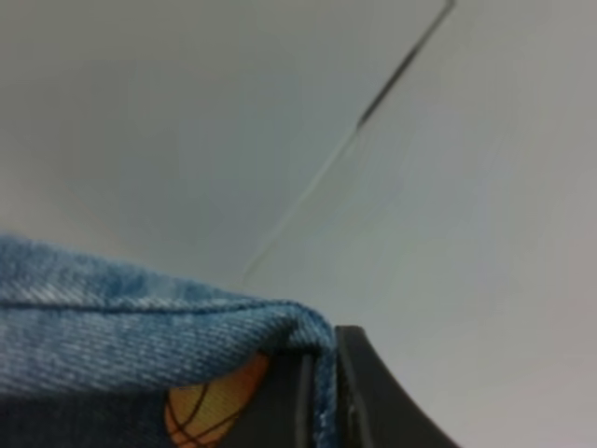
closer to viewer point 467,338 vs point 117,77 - Point 117,77.
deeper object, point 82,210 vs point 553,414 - Point 553,414.
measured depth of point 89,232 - 29.9 cm.
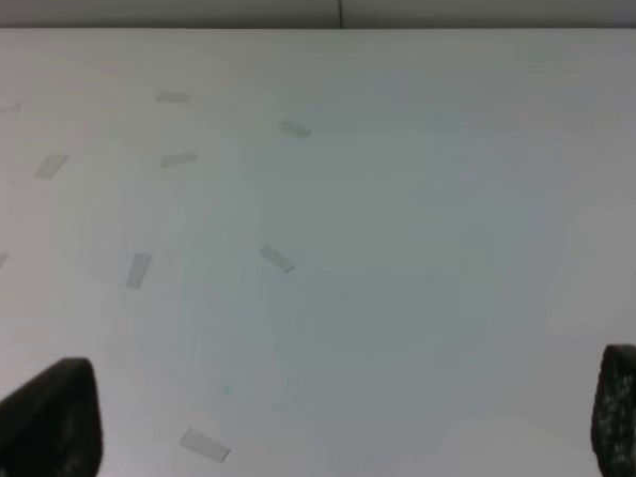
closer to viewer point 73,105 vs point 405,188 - Point 405,188.
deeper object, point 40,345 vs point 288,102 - Point 288,102.
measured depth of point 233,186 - 51.3 cm.
